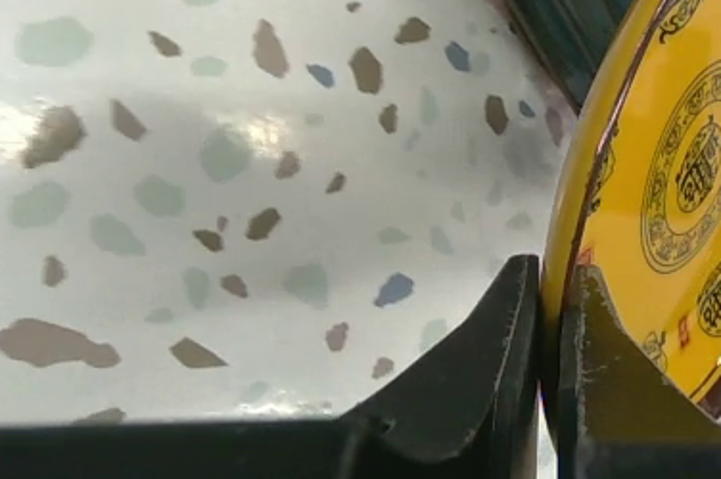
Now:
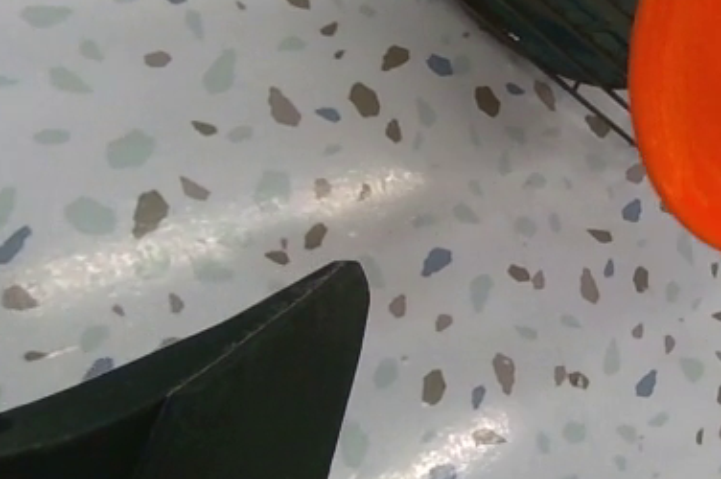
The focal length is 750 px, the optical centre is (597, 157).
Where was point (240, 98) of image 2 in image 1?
[221, 21]
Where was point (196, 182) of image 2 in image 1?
[133, 114]
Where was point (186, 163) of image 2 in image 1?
[127, 84]
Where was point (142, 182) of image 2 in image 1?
[58, 93]
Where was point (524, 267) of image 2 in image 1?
hidden
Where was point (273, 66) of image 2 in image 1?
out of view
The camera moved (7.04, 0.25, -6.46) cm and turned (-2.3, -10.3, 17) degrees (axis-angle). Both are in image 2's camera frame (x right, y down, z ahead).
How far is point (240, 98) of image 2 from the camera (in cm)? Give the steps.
Match in image 1: (221, 21)
Lens distortion: small
With the camera's turn undone = (221, 21) rotated by (2.3, 10.3, -17) degrees = (349, 90)
Shift in x = 349 - 240 = 109 px
Pixels from centre = 349 - 597 = -248 px
Depth = (focal length * move right - pixels from centre * move ahead) / shift = (750 * 7.04 - (-248) * (-6.46)) / 109 = (5280 - 1602.08) / 109 = 3677.92 / 109 = 33.7 cm
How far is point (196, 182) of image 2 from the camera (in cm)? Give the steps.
Match in image 1: (133, 114)
Lens distortion: small
With the camera's turn undone = (133, 114) rotated by (2.3, 10.3, -17) degrees = (304, 196)
Shift in x = 304 - 196 = 108 px
Pixels from centre = 304 - 597 = -293 px
Depth = (focal length * move right - pixels from centre * move ahead) / shift = (750 * 7.04 - (-293) * (-6.46)) / 108 = (5280 - 1892.78) / 108 = 3387.22 / 108 = 31.4 cm
